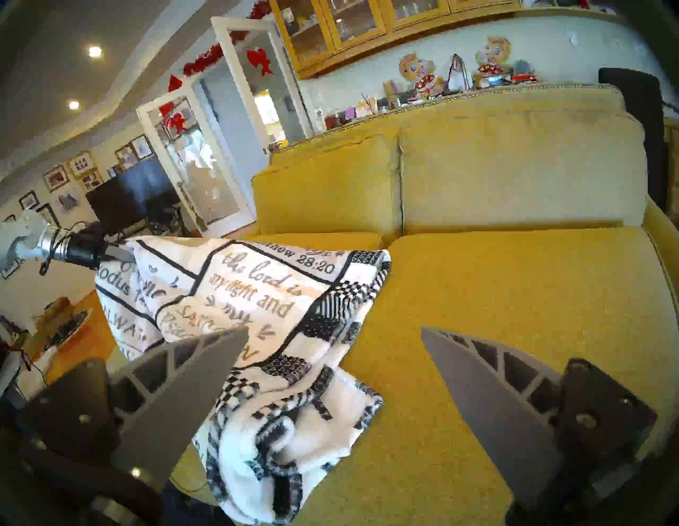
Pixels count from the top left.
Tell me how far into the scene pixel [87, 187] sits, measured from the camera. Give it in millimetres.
3601

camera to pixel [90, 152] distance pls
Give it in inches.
142.7

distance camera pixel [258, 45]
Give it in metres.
1.971

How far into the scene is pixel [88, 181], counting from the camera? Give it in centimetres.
360.8

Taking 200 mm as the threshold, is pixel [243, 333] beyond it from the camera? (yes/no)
No.

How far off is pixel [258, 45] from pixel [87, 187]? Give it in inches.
153.7

